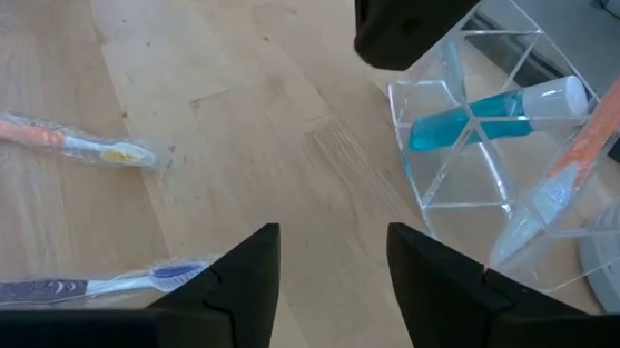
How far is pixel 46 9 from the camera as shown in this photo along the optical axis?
1.057 feet

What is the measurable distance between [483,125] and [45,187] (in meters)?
0.26

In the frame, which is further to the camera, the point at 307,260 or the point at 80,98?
the point at 80,98

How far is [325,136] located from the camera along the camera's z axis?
0.832 ft

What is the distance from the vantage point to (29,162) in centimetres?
22.2

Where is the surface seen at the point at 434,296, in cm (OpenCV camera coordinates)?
(2.7, 2.6, 7.7)

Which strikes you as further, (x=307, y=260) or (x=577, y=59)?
(x=577, y=59)

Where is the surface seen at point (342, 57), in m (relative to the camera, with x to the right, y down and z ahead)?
(0.027, -0.100, 0.308)

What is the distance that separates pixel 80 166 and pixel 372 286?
0.636 feet

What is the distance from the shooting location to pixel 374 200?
22.5cm

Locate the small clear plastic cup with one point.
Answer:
(485, 174)

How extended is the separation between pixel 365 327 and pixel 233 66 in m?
0.22

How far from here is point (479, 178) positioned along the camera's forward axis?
0.24 m

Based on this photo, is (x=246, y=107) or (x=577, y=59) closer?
(x=246, y=107)

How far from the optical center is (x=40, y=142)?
0.742 ft

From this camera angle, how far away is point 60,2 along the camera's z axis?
1.081 feet

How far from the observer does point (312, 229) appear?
210 millimetres

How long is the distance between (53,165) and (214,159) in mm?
101
